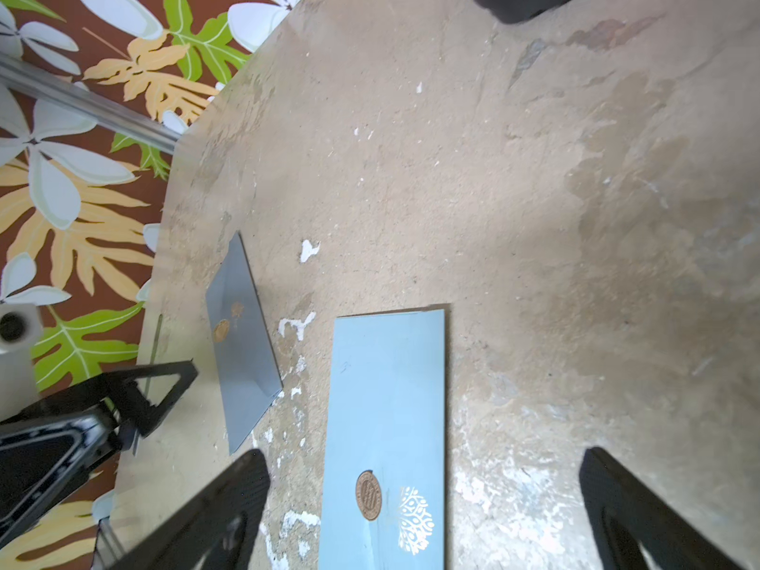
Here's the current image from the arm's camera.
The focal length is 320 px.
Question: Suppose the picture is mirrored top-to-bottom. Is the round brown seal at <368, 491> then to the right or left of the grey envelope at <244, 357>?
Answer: right

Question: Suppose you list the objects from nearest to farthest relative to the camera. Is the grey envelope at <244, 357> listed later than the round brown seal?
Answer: yes

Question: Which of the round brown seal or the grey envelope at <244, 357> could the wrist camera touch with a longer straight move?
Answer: the grey envelope

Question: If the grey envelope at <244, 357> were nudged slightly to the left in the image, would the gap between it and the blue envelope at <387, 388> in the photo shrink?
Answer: no

